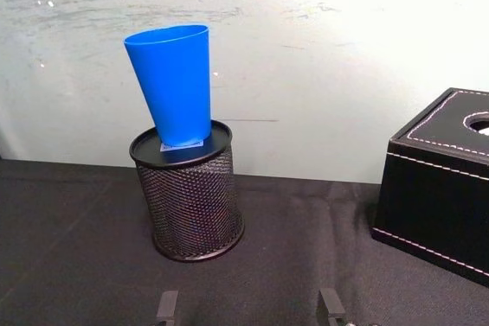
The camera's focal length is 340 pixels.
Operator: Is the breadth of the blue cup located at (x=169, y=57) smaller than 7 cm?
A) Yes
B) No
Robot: A
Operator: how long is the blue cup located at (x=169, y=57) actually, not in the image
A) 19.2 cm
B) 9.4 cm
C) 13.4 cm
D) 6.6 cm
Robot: B
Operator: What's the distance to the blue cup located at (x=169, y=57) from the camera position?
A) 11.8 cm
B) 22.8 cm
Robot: B
